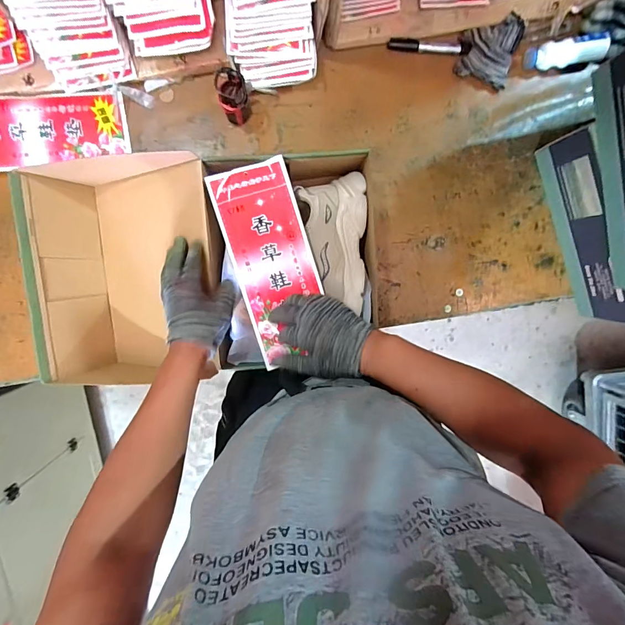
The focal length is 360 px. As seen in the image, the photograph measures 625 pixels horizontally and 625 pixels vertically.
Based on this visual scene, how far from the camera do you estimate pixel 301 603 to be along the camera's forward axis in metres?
0.197

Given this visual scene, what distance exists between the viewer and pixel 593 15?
0.623 m

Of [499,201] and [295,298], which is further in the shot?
[499,201]

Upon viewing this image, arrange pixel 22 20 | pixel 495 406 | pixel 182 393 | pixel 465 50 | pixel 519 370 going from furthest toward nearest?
pixel 519 370 → pixel 465 50 → pixel 22 20 → pixel 182 393 → pixel 495 406

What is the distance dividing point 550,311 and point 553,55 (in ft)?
3.852

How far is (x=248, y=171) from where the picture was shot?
53.3 centimetres

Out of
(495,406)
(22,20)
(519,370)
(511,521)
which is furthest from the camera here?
(519,370)

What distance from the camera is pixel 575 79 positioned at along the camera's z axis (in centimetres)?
65.6

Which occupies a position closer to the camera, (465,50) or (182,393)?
(182,393)

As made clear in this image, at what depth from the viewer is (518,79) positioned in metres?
0.666

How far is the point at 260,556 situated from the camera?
8.86 inches

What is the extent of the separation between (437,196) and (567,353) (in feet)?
4.232

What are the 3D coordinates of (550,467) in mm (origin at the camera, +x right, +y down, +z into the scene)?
(218, 142, 334)

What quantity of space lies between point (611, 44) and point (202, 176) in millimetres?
750

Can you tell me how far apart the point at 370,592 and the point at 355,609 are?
0.013 meters

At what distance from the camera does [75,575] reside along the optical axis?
0.319m

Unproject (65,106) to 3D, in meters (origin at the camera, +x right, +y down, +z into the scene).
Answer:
(-0.413, -0.344, 0.608)

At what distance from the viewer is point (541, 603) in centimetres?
18.7

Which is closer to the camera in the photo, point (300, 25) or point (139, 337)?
point (300, 25)

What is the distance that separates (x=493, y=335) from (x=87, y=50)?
1536 millimetres

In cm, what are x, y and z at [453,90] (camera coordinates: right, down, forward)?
(25.6, -40.3, 66.0)

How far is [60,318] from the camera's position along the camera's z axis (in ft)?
1.959

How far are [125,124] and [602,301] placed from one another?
35.02 inches
